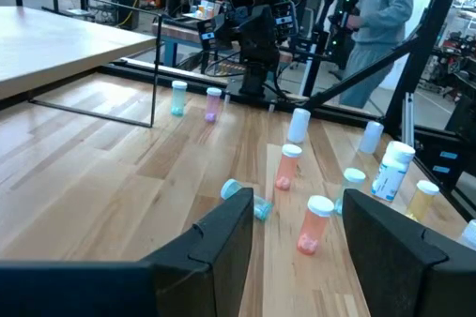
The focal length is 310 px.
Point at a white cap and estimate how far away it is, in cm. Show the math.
Pixel: (321, 205)
Opposite edges: (308, 200), (331, 211)
Size in the image = √((331 - 308)² + (211 - 200)²) = 25 px
Real size ≈ 2.5 cm
Distance from the camera = focal length × real size / size in the image = 310 × 2.5 / 25 = 31.0 cm
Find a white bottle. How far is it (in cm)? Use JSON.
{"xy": [400, 153], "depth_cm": 44.7}
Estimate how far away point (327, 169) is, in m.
0.524
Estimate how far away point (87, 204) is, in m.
0.321
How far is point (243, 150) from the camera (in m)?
0.516
